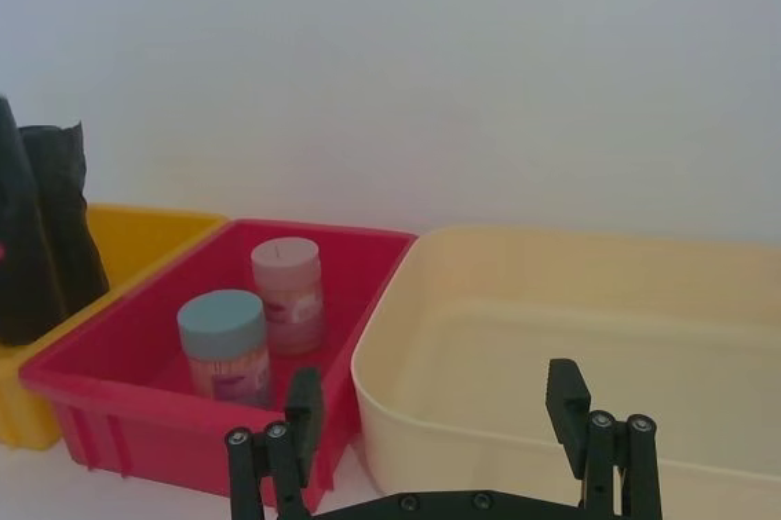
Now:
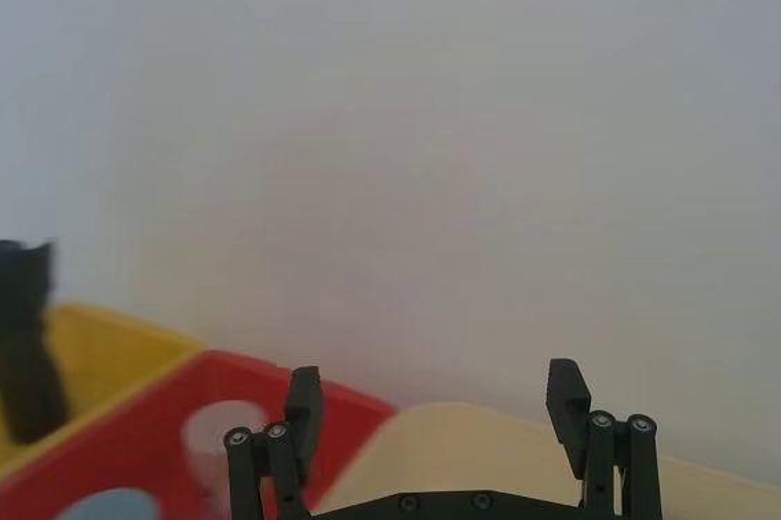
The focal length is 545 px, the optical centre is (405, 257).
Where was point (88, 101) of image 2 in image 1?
[131, 0]
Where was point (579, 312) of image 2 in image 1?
[598, 136]
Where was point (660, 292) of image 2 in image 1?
[663, 108]
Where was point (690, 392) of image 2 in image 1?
[686, 190]
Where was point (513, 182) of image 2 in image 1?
[543, 28]
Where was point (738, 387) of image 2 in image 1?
[723, 178]
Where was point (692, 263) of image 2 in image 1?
[687, 79]
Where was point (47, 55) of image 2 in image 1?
out of view
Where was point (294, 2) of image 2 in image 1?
out of view
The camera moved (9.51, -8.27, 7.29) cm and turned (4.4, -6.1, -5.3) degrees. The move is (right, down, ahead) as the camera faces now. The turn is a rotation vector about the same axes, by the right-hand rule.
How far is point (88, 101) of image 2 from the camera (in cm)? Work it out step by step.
Same point in image 1: (131, 0)
Lens distortion: small
With the camera's turn undone = (131, 0) rotated by (-4.4, 6.1, 5.3) degrees = (228, 40)
Shift in x = 228 - 88 = 140 px
Pixels from centre = 228 - 405 = -177 px
Depth = (focal length * move right - pixels from centre * move ahead) / shift = (545 * 9.51 - (-177) * 7.29) / 140 = (5182.95 - (-1290.33)) / 140 = 6473.28 / 140 = 46.2 cm
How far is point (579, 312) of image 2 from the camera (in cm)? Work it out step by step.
Same point in image 1: (598, 136)
Lens distortion: small
With the camera's turn undone = (598, 136) rotated by (-4.4, 6.1, 5.3) degrees = (672, 196)
Shift in y = 196 - 312 = -116 px
Pixels from centre = 196 - 257 = -61 px
Depth = (focal length * move down - pixels from centre * move ahead) / shift = (545 * (-8.27) - (-61) * 7.29) / (-116) = (-4507.15 - (-444.69)) / (-116) = -4062.46 / (-116) = 35.0 cm
